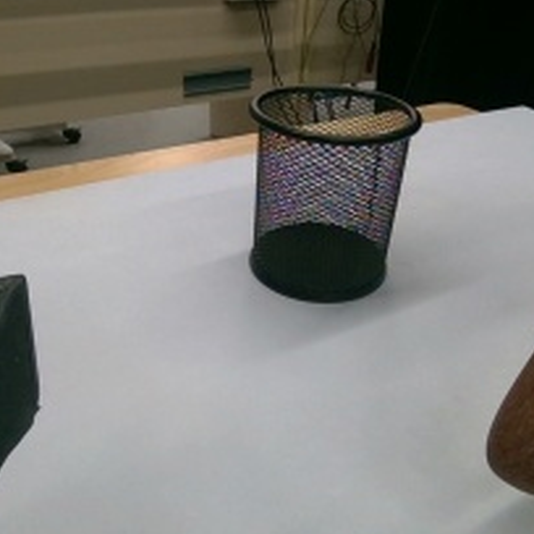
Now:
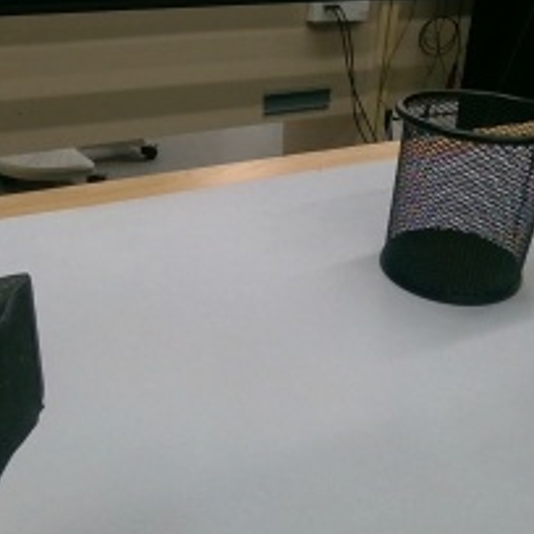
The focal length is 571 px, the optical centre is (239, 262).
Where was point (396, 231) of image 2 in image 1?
[262, 230]
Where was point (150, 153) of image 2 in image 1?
[73, 136]
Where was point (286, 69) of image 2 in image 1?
[205, 49]
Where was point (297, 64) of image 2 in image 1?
[215, 44]
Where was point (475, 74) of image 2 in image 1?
[391, 53]
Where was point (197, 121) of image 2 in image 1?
[115, 104]
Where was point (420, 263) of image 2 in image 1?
[283, 262]
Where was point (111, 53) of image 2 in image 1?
[18, 34]
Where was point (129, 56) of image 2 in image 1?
[38, 37]
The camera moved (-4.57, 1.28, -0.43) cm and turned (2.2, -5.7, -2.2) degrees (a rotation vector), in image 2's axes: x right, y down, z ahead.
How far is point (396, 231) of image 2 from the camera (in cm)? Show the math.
In image 1: (262, 230)
Lens distortion: small
With the camera's turn undone = (262, 230) rotated by (-2.2, 5.7, 2.2) degrees = (320, 254)
Parallax in x = 320 − 396 = -76 px
Pixels from centre = 320 − 239 = 81 px
Depth = (focal length × move right − pixels from centre × move ahead) ÷ parallax = (571 × (-4.57) − 81 × (-0.43)) ÷ (-76) = (-2609.47 − (-34.83)) ÷ (-76) = -2574.64 ÷ (-76) = 33.9 cm
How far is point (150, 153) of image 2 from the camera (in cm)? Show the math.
In image 1: (73, 136)
Lens distortion: small
With the camera's turn undone = (73, 136) rotated by (-2.2, 5.7, 2.2) degrees = (138, 156)
Parallax in x = 138 − 150 = -12 px
Pixels from centre = 138 − 239 = -101 px
Depth = (focal length × move right − pixels from centre × move ahead) ÷ parallax = (571 × (-4.57) − (-101) × (-0.43)) ÷ (-12) = (-2609.47 − 43.43) ÷ (-12) = -2652.9 ÷ (-12) = 221.1 cm
